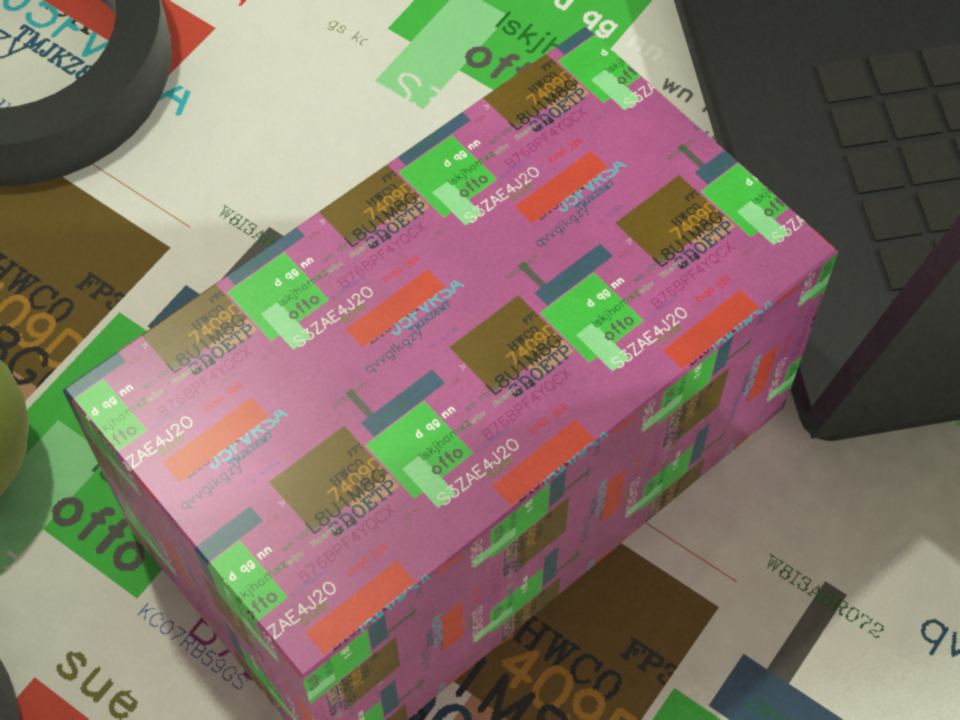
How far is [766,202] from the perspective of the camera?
1.517 ft

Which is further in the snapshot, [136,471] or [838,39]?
[838,39]

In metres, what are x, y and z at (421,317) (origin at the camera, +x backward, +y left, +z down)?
(-0.446, 0.015, -0.011)

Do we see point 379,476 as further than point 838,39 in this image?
No

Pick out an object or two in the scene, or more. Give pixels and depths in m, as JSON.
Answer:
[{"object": "box", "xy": [457, 385], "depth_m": 0.436}]

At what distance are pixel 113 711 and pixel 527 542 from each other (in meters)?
0.140

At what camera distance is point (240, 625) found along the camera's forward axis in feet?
1.433

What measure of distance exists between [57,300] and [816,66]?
27.2 cm

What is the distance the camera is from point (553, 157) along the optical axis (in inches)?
18.48

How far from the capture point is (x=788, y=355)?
1.631 feet

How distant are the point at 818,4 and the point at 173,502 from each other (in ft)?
1.028

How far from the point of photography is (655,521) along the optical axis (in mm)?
523

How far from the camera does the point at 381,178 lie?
0.466m

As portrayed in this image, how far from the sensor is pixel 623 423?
1.417 feet

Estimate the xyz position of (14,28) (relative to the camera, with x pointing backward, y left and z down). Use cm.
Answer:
(-61.4, 16.9, -12.0)

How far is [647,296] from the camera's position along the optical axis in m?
0.448

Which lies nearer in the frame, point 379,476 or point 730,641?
point 379,476

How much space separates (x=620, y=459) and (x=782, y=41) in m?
0.210
